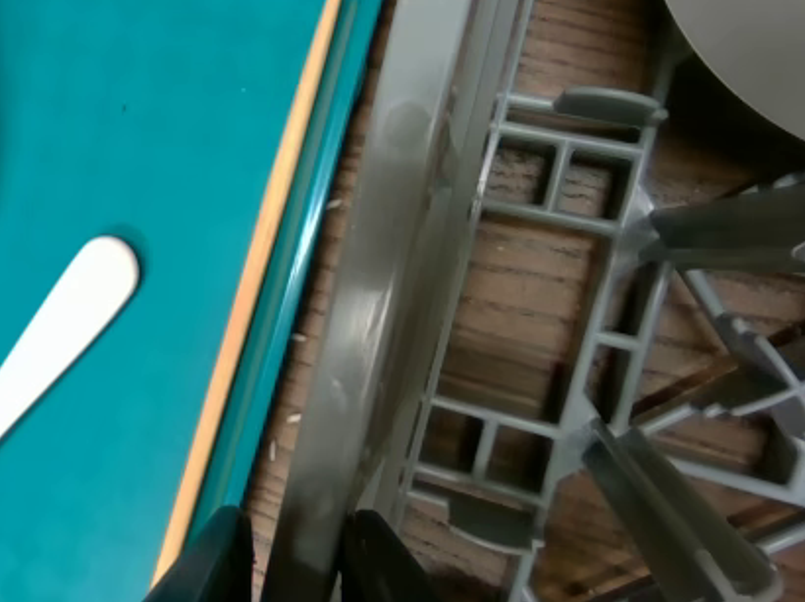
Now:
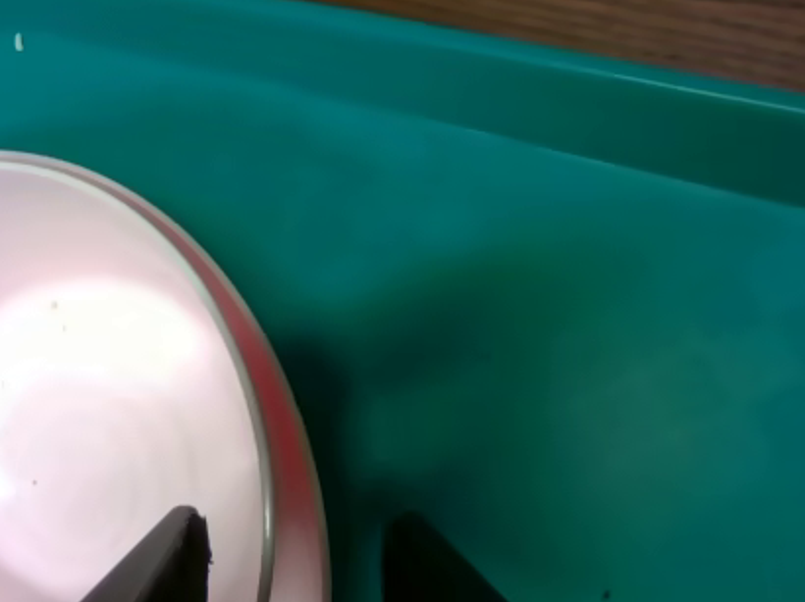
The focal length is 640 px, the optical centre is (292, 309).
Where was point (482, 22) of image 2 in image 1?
out of view
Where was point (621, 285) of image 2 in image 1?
out of view
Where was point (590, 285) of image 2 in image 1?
out of view
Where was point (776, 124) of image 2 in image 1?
out of view
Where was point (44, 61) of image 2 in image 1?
out of view
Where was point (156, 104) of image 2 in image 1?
out of view
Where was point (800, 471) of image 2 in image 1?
[228, 19]
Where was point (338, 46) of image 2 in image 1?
out of view
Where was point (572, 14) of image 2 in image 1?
out of view
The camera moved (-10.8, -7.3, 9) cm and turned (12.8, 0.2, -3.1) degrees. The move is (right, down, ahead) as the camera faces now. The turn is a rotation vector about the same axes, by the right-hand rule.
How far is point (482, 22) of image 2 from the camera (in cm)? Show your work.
In image 1: out of view, so can't triangulate
Depth: about 14.6 cm
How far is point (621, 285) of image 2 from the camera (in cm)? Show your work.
In image 1: out of view, so can't triangulate
Depth: about 12.7 cm
